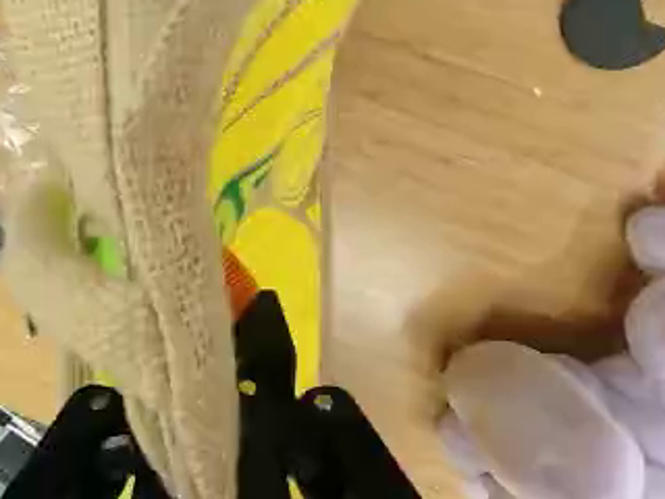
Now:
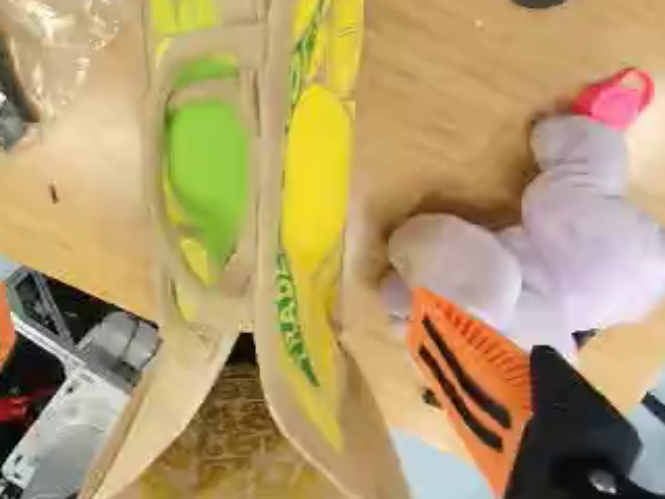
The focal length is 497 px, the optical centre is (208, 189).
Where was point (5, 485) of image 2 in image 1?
out of view
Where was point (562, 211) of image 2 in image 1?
out of view
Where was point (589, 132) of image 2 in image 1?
out of view
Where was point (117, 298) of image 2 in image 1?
hidden
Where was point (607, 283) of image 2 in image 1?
out of view
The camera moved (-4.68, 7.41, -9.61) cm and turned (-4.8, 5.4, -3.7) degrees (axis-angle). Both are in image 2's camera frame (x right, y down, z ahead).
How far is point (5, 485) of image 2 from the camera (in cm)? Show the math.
Same point in image 1: out of view, so can't triangulate
Depth by eye: about 83.2 cm
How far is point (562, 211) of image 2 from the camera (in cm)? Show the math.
Same point in image 1: out of view, so can't triangulate
Depth by eye: about 45.4 cm
